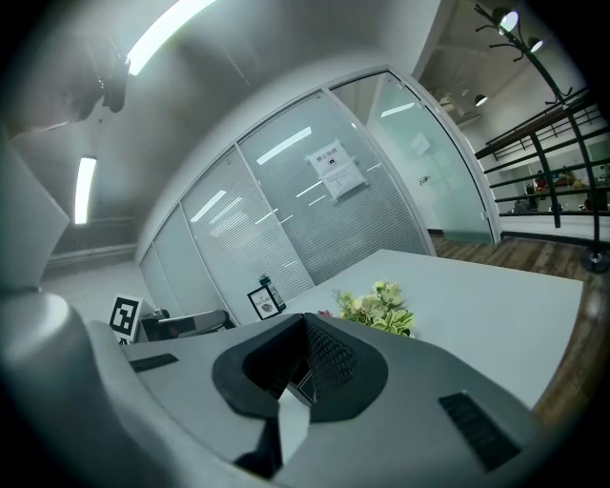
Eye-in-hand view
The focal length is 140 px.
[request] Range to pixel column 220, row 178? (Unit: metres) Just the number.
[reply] 1.42
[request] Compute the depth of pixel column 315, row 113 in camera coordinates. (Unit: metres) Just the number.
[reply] 1.15
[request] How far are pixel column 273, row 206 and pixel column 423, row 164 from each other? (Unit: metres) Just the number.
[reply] 1.99
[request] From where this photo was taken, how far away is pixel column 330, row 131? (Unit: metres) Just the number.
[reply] 1.14
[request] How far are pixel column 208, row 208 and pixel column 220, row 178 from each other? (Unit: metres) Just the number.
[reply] 0.37
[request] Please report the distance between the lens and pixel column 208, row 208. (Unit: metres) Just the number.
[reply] 1.48
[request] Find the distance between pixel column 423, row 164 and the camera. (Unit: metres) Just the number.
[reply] 1.44
